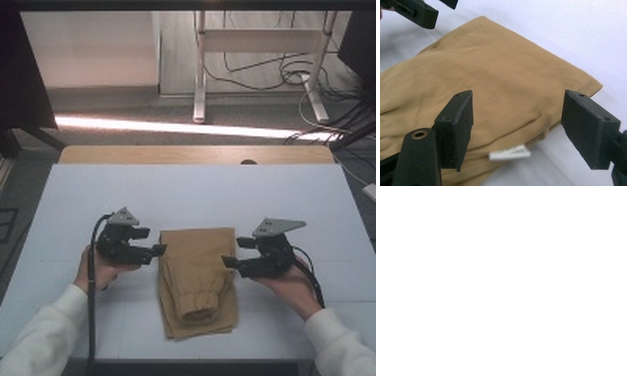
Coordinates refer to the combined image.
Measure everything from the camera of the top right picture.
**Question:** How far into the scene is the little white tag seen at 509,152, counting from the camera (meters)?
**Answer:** 0.123 meters

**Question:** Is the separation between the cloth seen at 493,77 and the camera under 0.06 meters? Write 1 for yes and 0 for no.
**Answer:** 0

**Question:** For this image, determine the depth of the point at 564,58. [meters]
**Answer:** 0.205 meters

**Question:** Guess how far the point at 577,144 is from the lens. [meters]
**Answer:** 0.084 meters

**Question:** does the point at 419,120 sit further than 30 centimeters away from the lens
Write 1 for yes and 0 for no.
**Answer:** 0

